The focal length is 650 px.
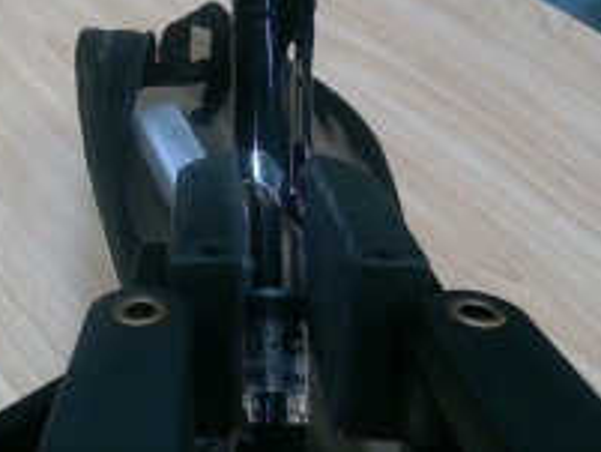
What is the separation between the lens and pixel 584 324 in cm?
28.0

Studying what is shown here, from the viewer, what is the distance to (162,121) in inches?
10.54

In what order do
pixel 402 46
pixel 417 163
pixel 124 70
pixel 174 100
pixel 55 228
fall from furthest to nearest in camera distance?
pixel 402 46, pixel 417 163, pixel 174 100, pixel 55 228, pixel 124 70

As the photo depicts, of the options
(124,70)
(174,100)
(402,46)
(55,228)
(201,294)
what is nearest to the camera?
(201,294)

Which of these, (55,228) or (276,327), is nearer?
(276,327)

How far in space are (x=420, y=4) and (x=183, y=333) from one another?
0.352 meters

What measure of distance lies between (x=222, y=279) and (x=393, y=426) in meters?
0.029

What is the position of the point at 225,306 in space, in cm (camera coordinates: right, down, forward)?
(-0.9, 1.0, 7.8)

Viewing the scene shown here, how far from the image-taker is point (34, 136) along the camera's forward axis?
0.274 meters

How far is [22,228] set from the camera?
248 mm

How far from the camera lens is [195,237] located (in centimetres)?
8.1

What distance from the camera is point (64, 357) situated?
22.4 cm

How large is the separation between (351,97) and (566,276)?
0.125m

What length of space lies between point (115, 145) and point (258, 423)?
130 millimetres

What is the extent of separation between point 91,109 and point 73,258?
0.068 meters

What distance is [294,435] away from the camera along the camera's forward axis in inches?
3.62

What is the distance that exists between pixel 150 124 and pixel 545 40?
0.791 feet

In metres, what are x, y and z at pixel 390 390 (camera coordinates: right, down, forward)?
(0.010, 0.020, 0.083)

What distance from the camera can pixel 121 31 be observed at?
0.229 meters

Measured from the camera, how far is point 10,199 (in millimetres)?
254

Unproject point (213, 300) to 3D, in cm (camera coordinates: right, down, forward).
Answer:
(-1.1, 0.9, 7.8)

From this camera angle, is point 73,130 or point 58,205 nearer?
point 58,205

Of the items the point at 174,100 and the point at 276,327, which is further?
the point at 174,100
